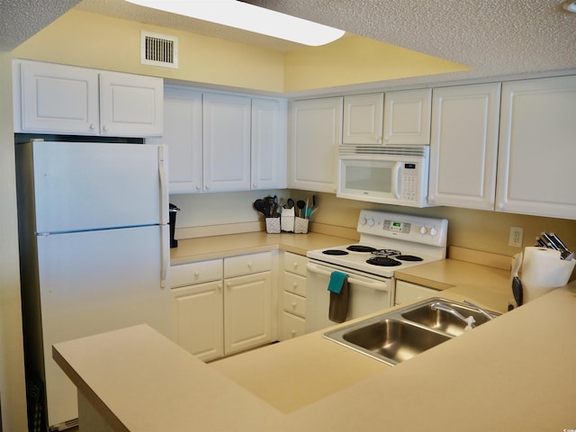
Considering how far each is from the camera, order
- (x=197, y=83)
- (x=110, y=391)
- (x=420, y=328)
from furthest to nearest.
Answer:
1. (x=197, y=83)
2. (x=420, y=328)
3. (x=110, y=391)

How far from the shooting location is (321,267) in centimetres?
333

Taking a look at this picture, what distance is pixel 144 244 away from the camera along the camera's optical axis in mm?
2865

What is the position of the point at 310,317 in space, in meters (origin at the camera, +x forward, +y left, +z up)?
(3.48, -0.16, -0.71)

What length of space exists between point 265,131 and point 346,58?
959 mm

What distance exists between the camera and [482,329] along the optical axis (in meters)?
1.65

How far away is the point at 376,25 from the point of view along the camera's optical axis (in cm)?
171

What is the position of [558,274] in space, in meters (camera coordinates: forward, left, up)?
(2.20, -1.20, -0.26)

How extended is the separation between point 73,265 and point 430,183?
7.07 ft

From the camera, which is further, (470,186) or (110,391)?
(470,186)

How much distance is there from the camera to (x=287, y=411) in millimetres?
1372

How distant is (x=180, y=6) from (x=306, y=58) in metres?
2.07

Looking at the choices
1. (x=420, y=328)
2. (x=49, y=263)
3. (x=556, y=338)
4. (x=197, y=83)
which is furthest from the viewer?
(x=197, y=83)

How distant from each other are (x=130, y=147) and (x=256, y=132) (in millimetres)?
1311

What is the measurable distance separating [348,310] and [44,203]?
1885mm

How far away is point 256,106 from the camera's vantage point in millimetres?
3885

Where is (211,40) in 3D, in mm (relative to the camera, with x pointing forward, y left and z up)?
(3328, 519, 1187)

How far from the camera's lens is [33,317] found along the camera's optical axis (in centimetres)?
275

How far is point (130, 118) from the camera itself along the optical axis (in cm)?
295

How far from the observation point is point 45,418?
108 inches

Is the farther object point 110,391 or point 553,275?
point 553,275

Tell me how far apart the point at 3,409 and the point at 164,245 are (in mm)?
1190
